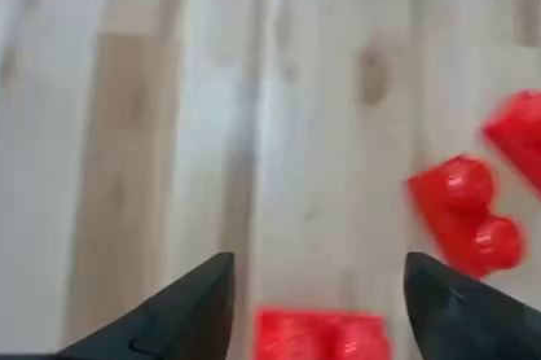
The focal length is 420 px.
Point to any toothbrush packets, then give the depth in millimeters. not in this picture
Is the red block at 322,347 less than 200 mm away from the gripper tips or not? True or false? true
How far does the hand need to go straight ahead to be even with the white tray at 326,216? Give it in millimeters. not found
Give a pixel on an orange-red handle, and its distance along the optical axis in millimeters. not in frame
